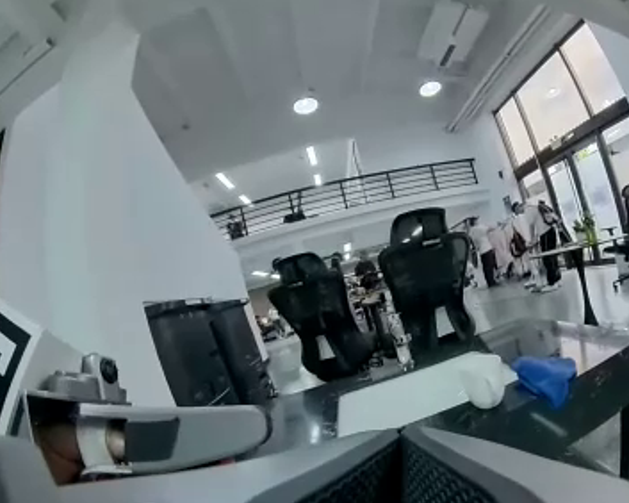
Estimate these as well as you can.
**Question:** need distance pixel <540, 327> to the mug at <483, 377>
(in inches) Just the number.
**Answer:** 20

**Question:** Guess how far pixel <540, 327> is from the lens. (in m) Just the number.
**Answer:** 0.61

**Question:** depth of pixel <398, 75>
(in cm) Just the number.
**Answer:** 517

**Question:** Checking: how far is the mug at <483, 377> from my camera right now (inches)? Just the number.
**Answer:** 13

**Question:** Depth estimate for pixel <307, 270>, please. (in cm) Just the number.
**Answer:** 159

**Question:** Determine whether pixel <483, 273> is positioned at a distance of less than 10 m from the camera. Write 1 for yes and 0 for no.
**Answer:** 1

